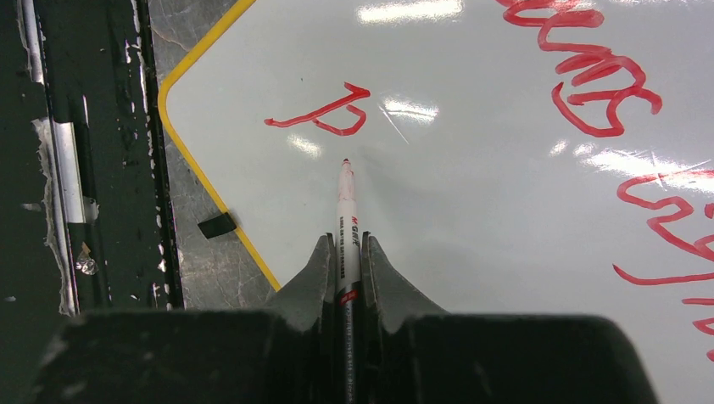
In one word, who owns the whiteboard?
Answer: Unknown
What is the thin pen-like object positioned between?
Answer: It is between the two dark fingers of the gripper.
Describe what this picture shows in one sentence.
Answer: A dark gripper holds a white pen with a red tip over a yellow-edged whiteboard that has red handwriting on it.
What distance separates the point at [270, 80] from the camera (centimetres)? Leave out the unit.
Answer: 20.1
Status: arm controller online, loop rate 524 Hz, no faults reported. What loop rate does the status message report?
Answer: The reported loop rate is 524 Hz.
which one closer to camera, the point at [86, 380] or the red marker at [346, 210]?
Answer: point at [86, 380]
From where the camera stands, is the point at [222, 81] or the point at [517, 98] closer?
Answer: point at [517, 98]
In terms of distance from the camera, by what margin does the point at [565, 253] exceed the point at [387, 284] (centimetres)? Leave out the unit.
Answer: 9.0
